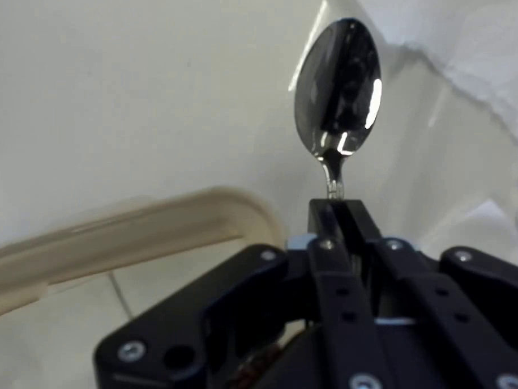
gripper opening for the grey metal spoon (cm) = 3
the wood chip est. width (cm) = not in frame
